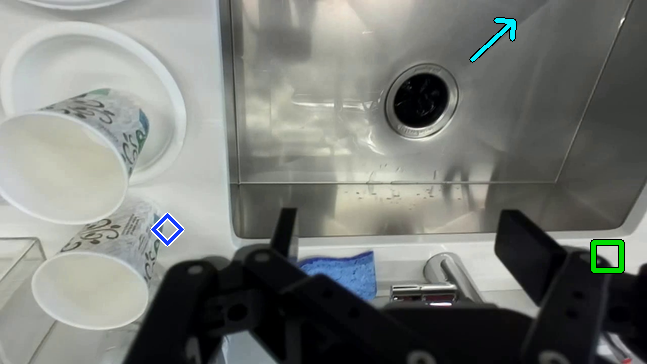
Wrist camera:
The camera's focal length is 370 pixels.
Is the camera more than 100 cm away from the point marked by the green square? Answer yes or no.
no

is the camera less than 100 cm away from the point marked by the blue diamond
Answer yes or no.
yes

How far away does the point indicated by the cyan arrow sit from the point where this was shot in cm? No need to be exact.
53 cm

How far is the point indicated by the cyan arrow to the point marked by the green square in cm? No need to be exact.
37 cm

